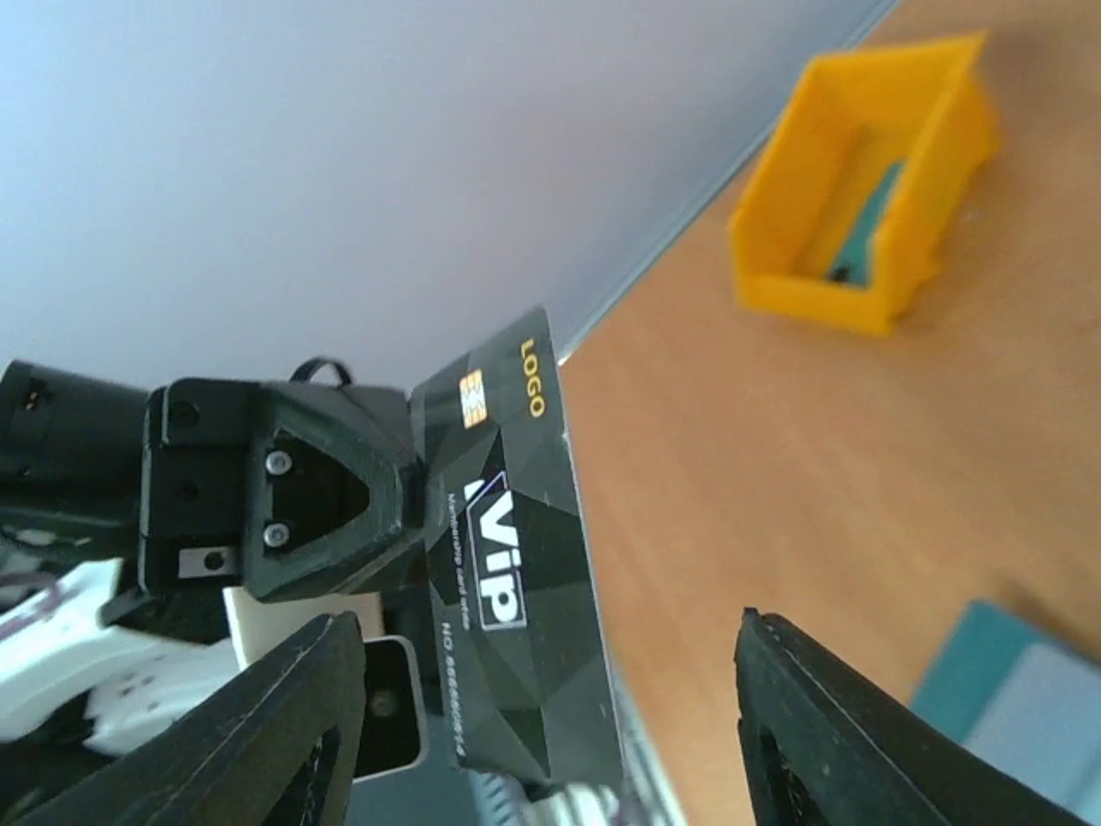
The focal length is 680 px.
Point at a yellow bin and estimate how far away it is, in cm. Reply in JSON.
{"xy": [885, 133], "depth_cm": 50.7}
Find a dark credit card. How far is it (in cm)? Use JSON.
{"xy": [528, 706], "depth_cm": 12.6}
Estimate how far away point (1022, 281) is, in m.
0.407
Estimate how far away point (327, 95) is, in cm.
52.3
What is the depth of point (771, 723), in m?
0.081
